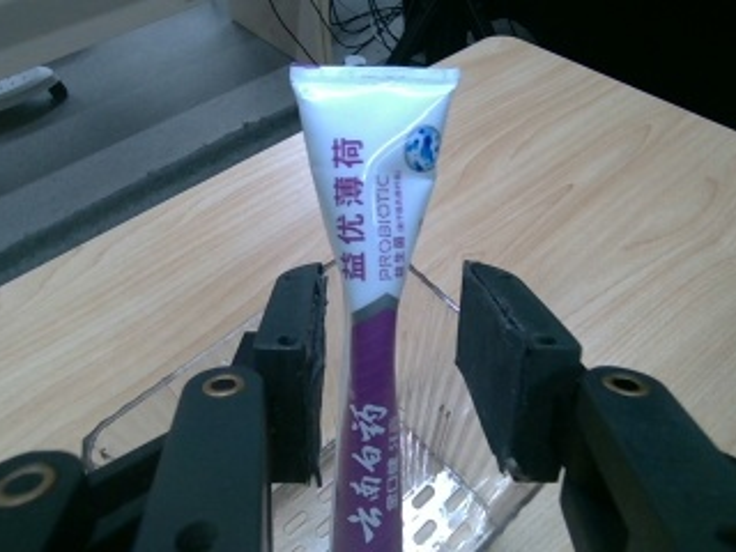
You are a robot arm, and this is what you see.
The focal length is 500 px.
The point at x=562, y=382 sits 7 cm from the camera.
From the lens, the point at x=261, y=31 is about 172 cm away.
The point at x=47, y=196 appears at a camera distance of 127 cm.
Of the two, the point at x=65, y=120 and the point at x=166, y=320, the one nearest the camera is the point at x=166, y=320.
